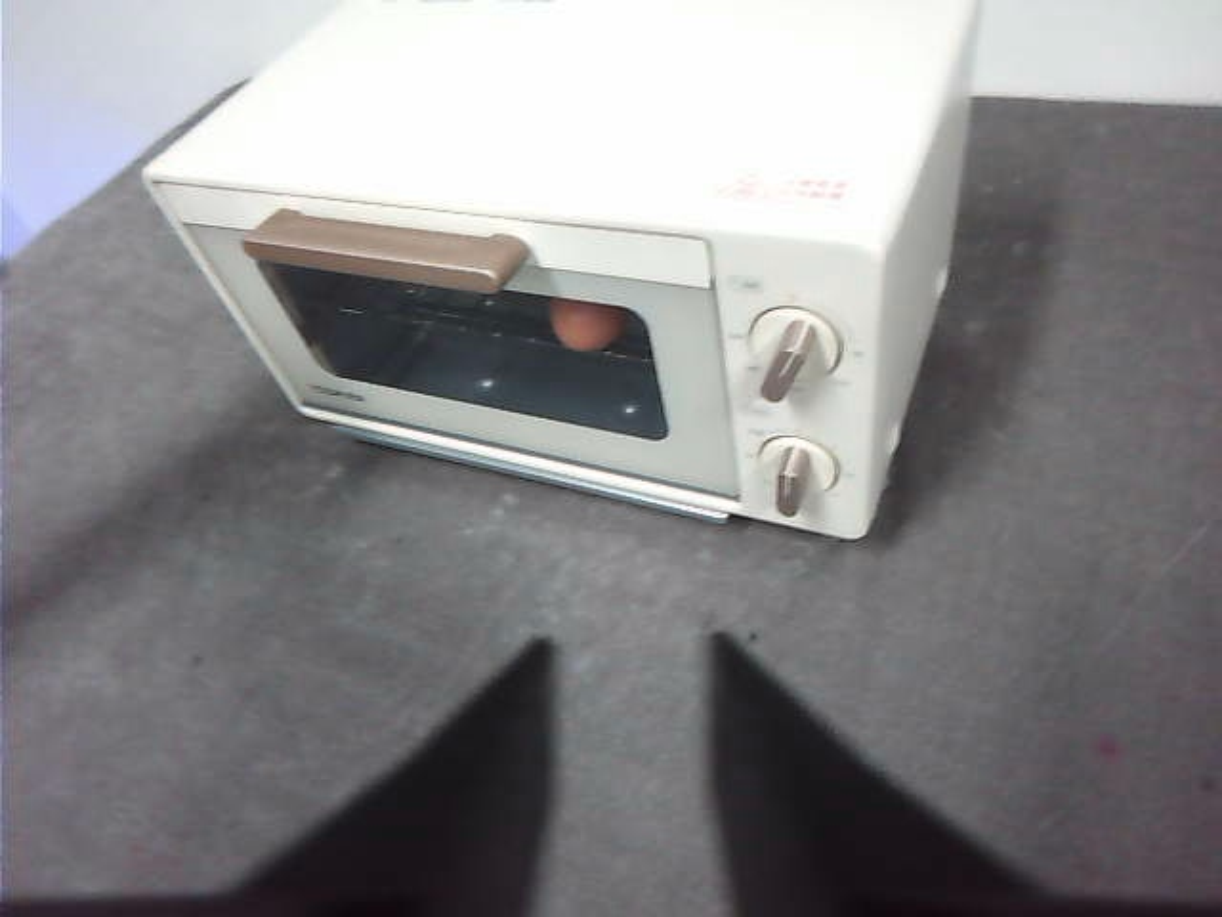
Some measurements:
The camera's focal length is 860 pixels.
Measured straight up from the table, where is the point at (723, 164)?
Approximately 203 mm
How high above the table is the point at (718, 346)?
Approximately 142 mm
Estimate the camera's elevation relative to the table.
Approximately 386 mm
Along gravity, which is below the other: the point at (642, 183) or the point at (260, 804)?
The point at (260, 804)
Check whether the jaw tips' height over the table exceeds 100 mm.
Yes
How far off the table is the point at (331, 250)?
Approximately 187 mm
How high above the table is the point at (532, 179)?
Approximately 203 mm
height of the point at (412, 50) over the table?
Approximately 204 mm
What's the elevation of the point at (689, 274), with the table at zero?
Approximately 179 mm
